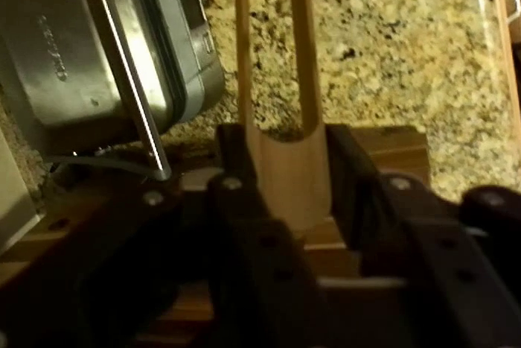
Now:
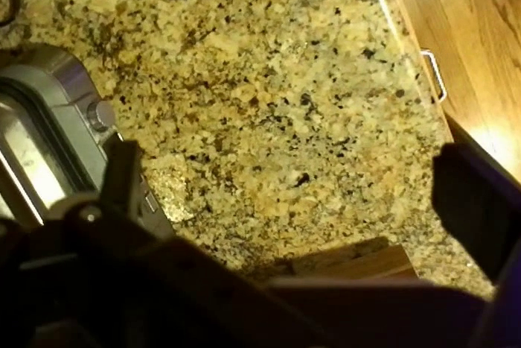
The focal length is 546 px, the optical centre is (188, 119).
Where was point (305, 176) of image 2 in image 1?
[351, 52]
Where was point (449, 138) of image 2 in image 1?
[505, 43]
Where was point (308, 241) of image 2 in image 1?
[341, 115]
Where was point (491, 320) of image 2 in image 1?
on the gripper
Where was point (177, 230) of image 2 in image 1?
[228, 80]
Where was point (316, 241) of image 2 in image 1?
[349, 117]
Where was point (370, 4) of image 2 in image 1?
out of view
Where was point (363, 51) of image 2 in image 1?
out of view
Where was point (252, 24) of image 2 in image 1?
out of view
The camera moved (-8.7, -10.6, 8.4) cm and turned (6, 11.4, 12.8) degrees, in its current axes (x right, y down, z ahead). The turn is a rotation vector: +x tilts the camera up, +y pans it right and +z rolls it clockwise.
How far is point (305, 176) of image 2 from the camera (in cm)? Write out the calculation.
In image 1: (351, 52)
Lens distortion: small
Without the rotation = (351, 52) rotated by (-6, -11.4, -12.8) degrees = (226, 90)
Disparity in y = 90 − 176 = -86 px
Pixels from centre = 90 − 119 = -29 px
Depth = (focal length × move down − pixels from centre × move ahead) / disparity = (546 × (-10.6) − (-29) × 8.4) / (-86) = (-5787.6 − (-243.6)) / (-86) = -5544 / (-86) = 64.5 cm
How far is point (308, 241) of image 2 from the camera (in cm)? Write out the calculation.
In image 1: (341, 115)
Lens distortion: small
Without the rotation = (341, 115) rotated by (-6, -11.4, -12.8) degrees = (231, 150)
Disparity in y = 150 − 241 = -91 px
Pixels from centre = 150 − 119 = 31 px
Depth = (focal length × move down − pixels from centre × move ahead) / disparity = (546 × (-10.6) − 31 × 8.4) / (-91) = (-5787.6 − 260.4) / (-91) = -6048 / (-91) = 66.5 cm
